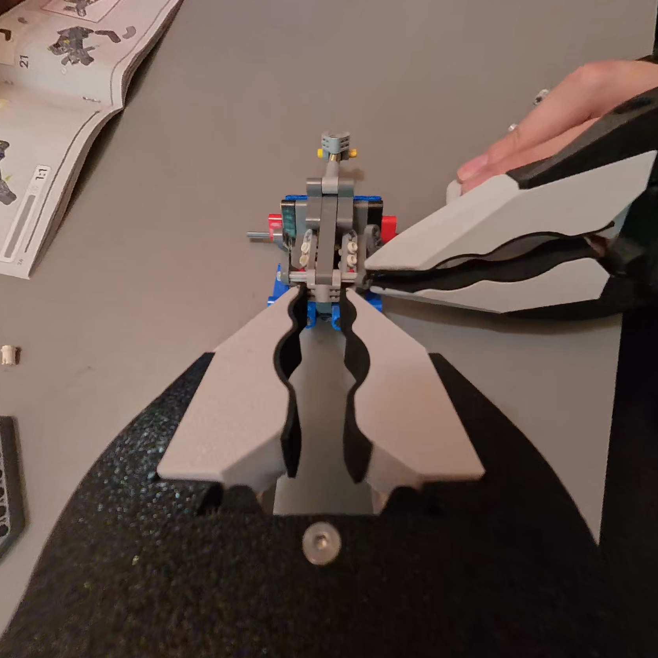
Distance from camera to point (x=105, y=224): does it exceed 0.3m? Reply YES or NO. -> NO
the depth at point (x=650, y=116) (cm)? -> 9.7cm
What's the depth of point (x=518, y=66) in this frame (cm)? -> 25.1cm
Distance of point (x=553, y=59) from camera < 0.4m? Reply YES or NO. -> YES
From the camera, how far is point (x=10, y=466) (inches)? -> 5.8in
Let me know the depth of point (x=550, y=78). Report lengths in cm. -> 24.8cm
